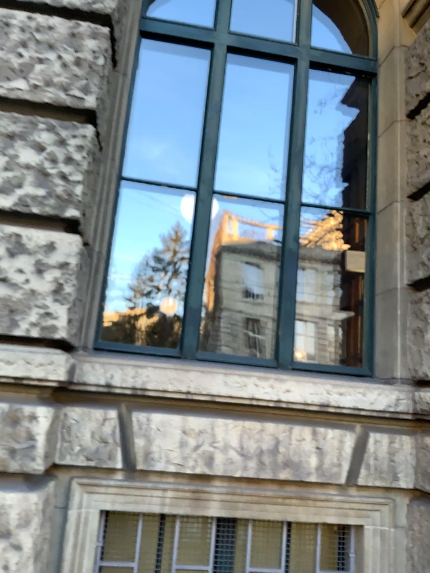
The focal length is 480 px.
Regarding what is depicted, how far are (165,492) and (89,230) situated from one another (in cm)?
125

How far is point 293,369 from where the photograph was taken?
7.92 ft

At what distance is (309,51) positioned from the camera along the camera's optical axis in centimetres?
312

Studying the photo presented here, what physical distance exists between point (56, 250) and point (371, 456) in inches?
68.4

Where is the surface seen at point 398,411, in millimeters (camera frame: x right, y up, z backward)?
(896, -639, -2334)

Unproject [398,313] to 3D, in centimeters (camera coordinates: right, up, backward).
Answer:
(98, -18, -255)

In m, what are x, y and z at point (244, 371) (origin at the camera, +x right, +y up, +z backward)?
(0.14, -0.44, -2.32)

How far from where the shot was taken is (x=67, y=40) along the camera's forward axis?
2.20 meters

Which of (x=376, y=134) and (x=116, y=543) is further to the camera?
(x=376, y=134)

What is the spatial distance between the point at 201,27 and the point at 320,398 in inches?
93.5

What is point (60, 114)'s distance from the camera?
7.06 feet

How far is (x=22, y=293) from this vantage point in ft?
6.35

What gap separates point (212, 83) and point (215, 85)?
2 centimetres

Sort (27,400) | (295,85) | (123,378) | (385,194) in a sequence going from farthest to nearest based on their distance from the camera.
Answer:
1. (295,85)
2. (385,194)
3. (123,378)
4. (27,400)

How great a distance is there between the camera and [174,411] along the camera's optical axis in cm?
223

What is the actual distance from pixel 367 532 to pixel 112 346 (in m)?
1.53

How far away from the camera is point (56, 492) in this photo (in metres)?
2.06

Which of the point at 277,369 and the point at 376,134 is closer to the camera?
the point at 277,369

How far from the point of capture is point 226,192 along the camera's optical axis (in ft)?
9.57

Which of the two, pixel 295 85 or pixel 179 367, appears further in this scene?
pixel 295 85

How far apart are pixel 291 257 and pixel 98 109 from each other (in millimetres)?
1311

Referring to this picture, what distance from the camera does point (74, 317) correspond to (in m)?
2.25

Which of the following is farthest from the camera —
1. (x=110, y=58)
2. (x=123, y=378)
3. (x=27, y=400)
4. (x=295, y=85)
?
(x=295, y=85)
